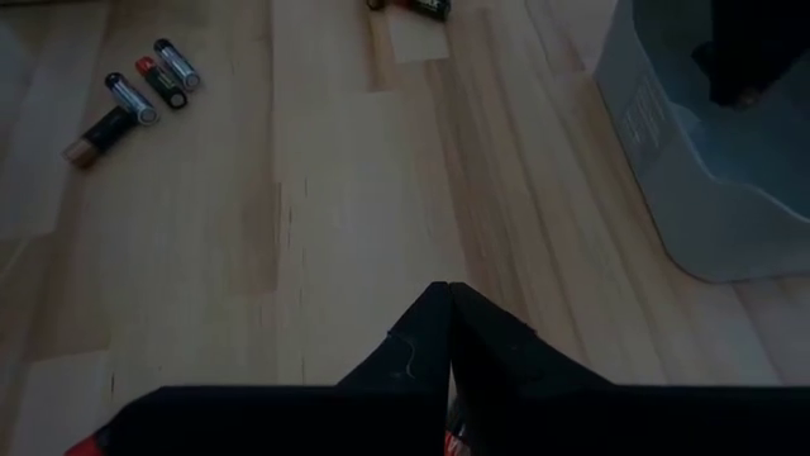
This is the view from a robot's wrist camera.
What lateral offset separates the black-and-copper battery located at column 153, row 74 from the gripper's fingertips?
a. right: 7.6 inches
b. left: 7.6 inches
b
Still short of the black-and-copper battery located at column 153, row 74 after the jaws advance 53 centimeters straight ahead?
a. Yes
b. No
b
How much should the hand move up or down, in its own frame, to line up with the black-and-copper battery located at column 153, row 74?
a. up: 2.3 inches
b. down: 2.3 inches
a
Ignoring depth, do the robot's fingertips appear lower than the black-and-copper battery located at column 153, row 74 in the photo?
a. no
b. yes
b
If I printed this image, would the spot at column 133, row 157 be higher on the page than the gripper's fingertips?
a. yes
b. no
a
